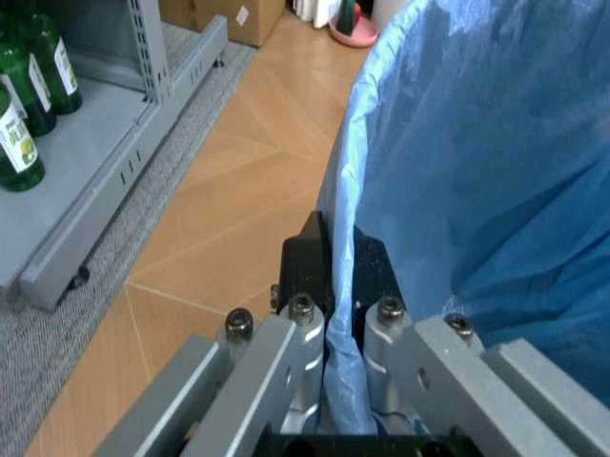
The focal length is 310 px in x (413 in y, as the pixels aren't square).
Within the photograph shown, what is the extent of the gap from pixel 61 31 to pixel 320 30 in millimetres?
887

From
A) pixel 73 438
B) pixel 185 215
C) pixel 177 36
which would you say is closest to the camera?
pixel 73 438

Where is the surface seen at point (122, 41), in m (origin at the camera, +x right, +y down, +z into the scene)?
(-0.399, -0.314, 0.673)

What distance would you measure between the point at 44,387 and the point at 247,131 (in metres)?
0.592

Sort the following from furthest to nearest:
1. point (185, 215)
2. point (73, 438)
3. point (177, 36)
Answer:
point (177, 36) → point (185, 215) → point (73, 438)

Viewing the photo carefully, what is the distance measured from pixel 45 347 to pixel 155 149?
1.320ft

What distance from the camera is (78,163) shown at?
0.579 metres

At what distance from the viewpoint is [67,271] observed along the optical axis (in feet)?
1.712

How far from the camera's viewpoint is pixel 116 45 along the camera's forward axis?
2.239ft

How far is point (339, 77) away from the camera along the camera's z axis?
107.0 centimetres

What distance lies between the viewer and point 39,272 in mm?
465

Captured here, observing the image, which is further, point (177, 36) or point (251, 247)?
point (177, 36)

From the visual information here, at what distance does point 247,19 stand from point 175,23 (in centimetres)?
27.6

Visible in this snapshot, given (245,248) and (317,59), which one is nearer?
(245,248)

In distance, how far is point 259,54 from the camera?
1.085m

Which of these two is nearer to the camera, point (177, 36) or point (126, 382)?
point (126, 382)

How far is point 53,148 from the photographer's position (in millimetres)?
587

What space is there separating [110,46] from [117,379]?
0.550 m

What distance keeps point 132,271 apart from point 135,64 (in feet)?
1.192

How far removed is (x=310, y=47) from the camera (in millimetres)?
1169

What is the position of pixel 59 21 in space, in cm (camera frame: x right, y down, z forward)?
(-54.4, -35.1, 68.0)

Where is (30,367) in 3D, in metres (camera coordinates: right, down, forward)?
(-0.423, 0.161, 0.473)

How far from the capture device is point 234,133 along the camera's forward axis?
830 millimetres
